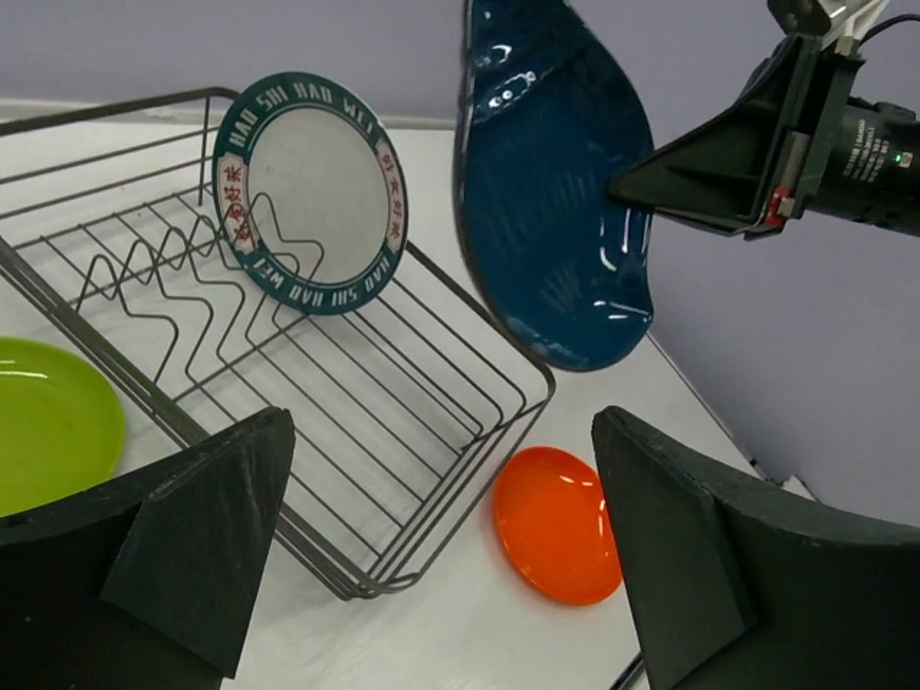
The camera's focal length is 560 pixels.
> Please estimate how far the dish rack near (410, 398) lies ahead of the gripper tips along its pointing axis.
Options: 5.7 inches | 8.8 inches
8.8 inches
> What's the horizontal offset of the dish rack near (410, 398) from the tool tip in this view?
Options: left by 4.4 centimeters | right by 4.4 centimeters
left by 4.4 centimeters
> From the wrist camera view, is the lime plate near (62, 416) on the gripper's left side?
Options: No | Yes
Yes
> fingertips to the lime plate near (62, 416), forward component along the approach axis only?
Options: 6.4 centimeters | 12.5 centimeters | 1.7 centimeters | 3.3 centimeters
12.5 centimeters
